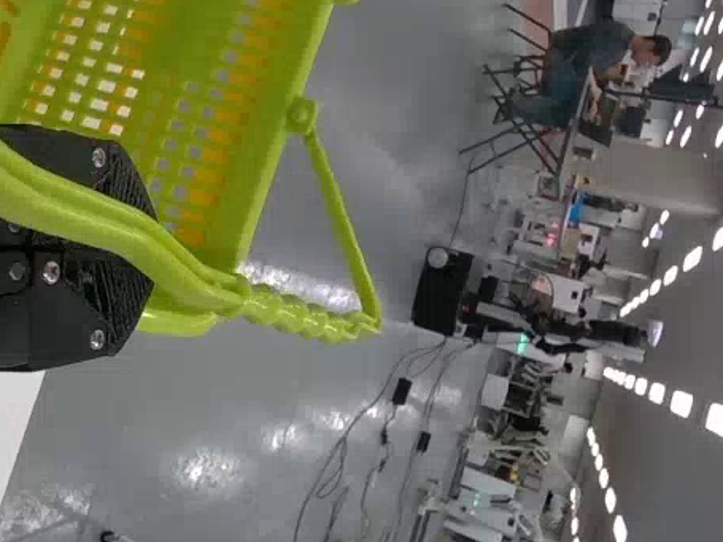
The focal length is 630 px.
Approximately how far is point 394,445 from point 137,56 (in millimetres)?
4931

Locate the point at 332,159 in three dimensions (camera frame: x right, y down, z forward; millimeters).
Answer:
(-120, -470, 2622)

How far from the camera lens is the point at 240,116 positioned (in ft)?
1.17

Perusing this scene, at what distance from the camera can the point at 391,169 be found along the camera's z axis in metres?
3.29

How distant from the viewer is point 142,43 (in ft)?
1.23

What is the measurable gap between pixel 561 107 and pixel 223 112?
448.1 cm

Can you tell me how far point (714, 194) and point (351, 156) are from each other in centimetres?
723.7

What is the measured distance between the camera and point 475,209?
5544mm

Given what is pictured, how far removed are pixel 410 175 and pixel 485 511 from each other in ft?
16.43

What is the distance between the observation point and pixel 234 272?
1.117 feet

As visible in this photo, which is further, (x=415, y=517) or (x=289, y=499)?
(x=415, y=517)

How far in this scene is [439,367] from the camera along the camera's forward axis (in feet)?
19.35

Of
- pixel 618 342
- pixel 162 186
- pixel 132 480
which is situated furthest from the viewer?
pixel 618 342

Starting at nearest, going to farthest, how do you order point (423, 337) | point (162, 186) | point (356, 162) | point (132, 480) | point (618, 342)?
point (162, 186), point (132, 480), point (356, 162), point (618, 342), point (423, 337)

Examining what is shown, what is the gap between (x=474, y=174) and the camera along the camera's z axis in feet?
16.82

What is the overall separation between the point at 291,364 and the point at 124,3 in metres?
2.50

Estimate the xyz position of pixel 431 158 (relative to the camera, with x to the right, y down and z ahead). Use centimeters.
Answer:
(43.9, -71.3, 391.2)

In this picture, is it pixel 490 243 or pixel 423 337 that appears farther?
pixel 490 243

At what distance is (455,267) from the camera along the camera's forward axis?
4351 mm

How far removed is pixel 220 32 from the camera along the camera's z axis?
366mm

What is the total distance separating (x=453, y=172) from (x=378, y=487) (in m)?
2.50

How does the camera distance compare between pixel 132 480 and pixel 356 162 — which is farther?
pixel 356 162

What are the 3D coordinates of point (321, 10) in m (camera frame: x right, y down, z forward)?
(-0.023, -0.151, 0.356)
